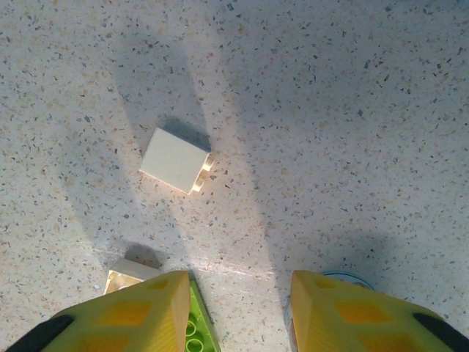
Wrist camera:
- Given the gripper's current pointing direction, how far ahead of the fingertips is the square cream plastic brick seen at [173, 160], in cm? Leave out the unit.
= 10.6
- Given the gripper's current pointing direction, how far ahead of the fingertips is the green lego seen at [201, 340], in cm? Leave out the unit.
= 7.0
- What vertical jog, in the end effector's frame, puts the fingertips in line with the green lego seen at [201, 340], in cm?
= down: 13.1
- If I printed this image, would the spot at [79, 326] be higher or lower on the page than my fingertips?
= lower
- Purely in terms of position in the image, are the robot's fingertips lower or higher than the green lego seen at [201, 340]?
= higher
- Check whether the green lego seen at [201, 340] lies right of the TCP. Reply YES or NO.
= NO
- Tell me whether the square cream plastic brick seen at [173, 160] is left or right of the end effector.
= left
